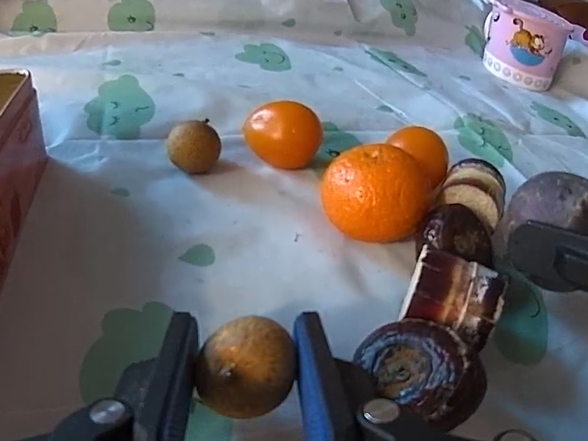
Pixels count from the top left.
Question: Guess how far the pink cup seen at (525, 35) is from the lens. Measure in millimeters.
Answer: It's 374 mm away.

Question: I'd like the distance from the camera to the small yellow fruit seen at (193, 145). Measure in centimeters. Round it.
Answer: About 21 cm from the camera.

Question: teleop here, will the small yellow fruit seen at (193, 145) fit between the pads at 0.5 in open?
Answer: no

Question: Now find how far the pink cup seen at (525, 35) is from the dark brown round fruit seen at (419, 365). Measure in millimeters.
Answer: About 421 mm.

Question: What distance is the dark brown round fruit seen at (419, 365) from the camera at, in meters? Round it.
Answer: The dark brown round fruit seen at (419, 365) sits about 0.11 m away.

